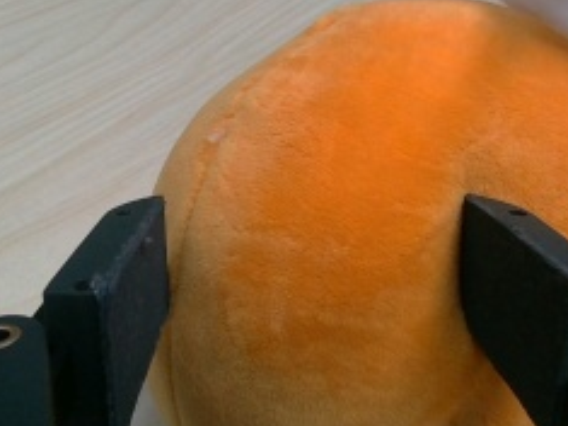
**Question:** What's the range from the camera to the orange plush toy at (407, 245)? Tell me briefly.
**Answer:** About 89 millimeters.

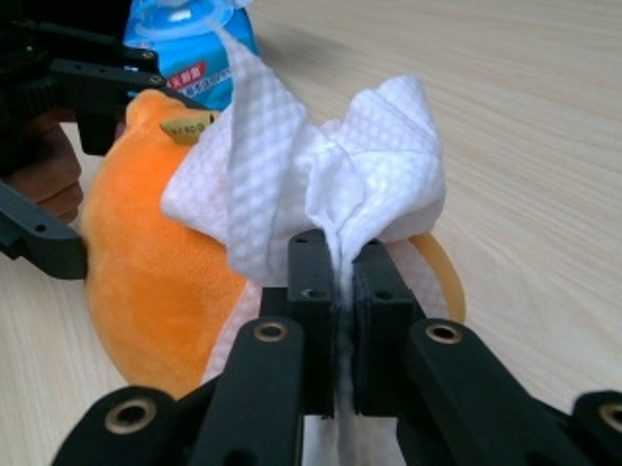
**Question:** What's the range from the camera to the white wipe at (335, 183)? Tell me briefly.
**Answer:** About 102 millimeters.

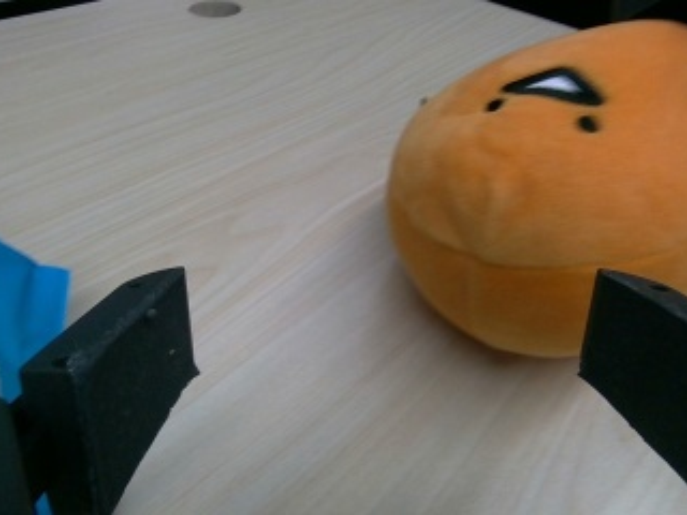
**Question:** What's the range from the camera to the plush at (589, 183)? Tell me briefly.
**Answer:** About 128 millimeters.

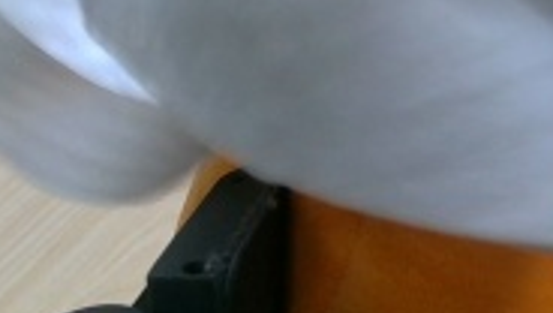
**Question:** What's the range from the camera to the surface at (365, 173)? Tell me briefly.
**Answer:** About 81 millimeters.

